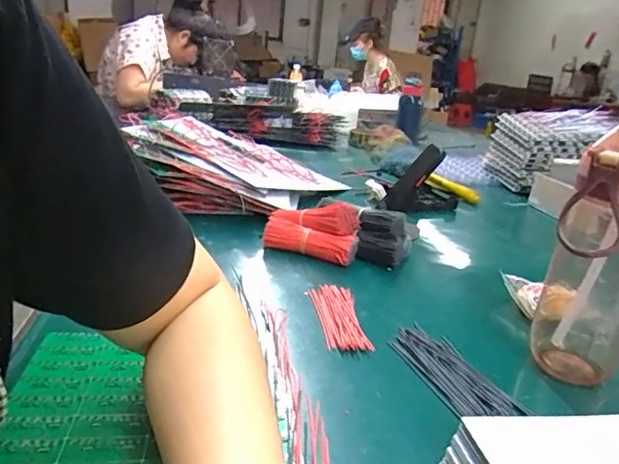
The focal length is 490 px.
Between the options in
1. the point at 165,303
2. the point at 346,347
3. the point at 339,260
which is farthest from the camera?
the point at 339,260

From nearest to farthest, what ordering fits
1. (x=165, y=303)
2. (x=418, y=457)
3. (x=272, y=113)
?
(x=165, y=303) → (x=418, y=457) → (x=272, y=113)

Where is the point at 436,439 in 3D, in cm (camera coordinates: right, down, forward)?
(9.0, 14.6, 34.1)

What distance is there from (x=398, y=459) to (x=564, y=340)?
0.235m

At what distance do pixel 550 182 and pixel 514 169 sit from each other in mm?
157

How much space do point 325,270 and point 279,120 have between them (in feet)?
2.632

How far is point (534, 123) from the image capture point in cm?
108.8

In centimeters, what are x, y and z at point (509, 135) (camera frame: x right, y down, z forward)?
(45.9, -22.2, 111.3)

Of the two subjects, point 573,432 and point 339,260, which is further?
point 339,260

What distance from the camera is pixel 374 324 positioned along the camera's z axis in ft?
1.585

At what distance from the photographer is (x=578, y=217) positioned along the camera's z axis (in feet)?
1.332

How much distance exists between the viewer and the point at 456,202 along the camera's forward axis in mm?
900

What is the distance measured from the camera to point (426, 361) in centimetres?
42.7

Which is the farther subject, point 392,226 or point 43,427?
point 392,226

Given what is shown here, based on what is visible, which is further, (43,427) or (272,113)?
(272,113)

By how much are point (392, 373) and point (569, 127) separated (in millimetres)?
908

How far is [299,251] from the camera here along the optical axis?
0.622 metres

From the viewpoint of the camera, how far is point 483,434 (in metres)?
0.321

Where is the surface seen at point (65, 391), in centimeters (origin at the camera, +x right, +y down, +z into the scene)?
(-17.0, 11.1, 34.0)

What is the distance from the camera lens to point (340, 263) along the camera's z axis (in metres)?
0.605

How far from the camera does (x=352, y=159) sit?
139.4cm

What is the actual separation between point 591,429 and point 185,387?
275mm

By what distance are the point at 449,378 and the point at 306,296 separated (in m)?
0.181
